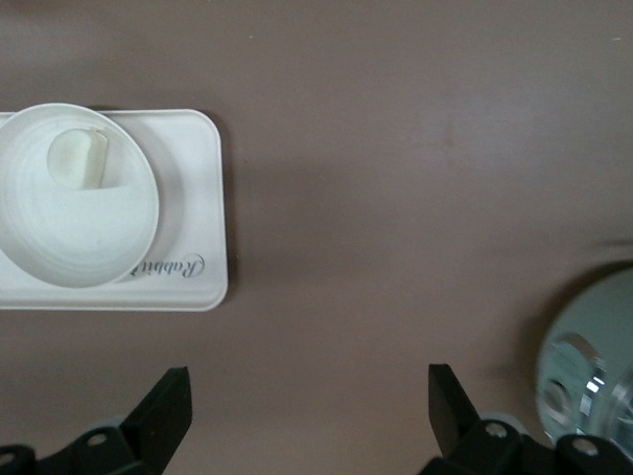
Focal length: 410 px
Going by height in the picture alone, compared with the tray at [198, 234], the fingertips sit lower.
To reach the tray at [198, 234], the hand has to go left.
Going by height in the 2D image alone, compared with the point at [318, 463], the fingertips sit higher.
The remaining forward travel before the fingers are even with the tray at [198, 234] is 0.29 m.
